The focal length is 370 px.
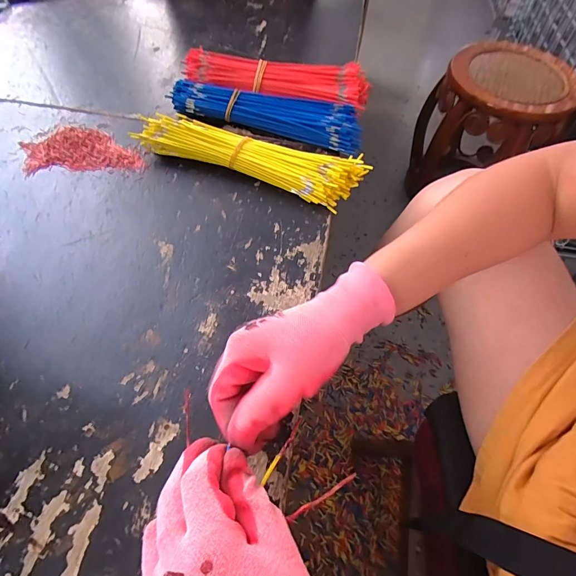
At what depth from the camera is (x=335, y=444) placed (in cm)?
81.6

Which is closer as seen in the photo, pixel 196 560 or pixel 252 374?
pixel 196 560

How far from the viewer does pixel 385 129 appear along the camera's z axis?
1.40m

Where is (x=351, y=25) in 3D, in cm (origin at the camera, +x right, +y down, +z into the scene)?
(11.6, -47.7, 67.2)

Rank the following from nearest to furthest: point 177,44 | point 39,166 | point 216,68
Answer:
point 39,166 < point 216,68 < point 177,44

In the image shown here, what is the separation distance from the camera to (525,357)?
39.1 cm

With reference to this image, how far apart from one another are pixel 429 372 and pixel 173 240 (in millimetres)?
744

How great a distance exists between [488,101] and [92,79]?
32.51 inches

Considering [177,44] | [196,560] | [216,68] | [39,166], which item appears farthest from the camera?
[177,44]

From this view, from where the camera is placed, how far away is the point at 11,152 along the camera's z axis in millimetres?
453

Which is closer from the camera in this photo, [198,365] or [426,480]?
[198,365]

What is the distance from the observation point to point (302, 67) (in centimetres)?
50.7

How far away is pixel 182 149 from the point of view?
0.44 m

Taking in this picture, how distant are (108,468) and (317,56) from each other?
0.68 metres

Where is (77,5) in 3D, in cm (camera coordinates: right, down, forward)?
(-36.8, -49.3, 64.6)

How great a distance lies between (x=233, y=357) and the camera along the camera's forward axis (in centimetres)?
24.5

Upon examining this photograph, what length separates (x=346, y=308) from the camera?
24.7 centimetres

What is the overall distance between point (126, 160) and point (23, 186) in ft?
0.39

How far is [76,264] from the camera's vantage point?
0.38 m

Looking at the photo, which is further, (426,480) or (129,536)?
(426,480)

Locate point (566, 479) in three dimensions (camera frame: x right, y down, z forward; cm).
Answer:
(23.2, 15.9, 30.7)

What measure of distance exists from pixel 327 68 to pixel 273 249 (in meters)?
0.29

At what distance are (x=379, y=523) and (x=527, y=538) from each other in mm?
518
